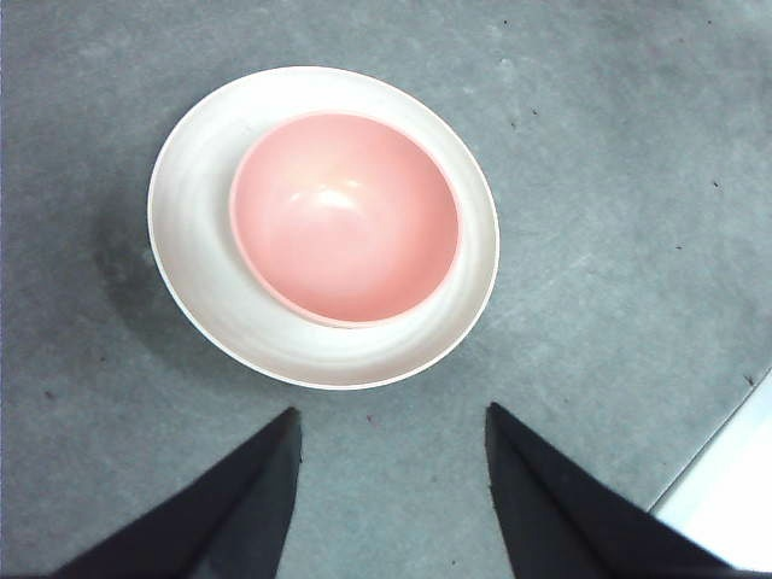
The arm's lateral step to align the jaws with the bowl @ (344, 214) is 3.2 centimetres left.
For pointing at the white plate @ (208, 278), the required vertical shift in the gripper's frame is down.
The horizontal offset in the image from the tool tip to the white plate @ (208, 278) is 10.1 centimetres left.
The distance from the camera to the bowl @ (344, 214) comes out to 33.9 centimetres.
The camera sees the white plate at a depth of 29.2 centimetres.
